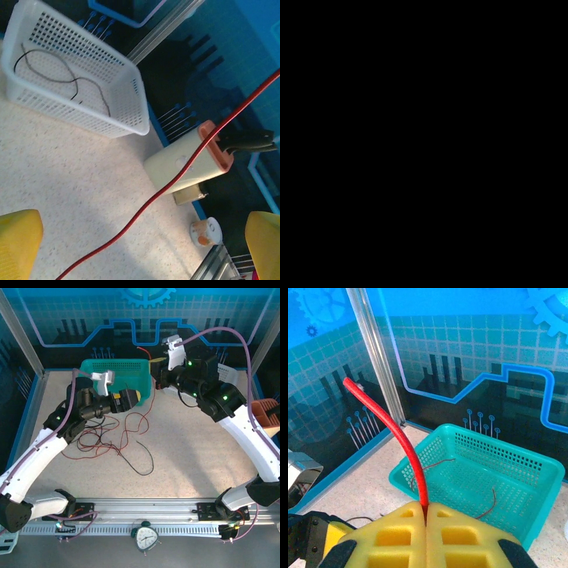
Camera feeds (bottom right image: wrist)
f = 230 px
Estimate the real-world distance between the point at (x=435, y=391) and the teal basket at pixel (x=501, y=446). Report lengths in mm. 276
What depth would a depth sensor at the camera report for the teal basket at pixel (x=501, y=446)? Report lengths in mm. 600
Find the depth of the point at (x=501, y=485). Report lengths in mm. 619
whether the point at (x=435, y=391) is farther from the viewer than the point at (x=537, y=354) yes
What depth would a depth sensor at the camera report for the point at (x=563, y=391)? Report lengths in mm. 490
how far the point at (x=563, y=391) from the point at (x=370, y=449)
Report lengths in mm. 660
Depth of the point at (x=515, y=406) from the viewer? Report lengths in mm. 587
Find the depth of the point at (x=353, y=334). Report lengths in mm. 716
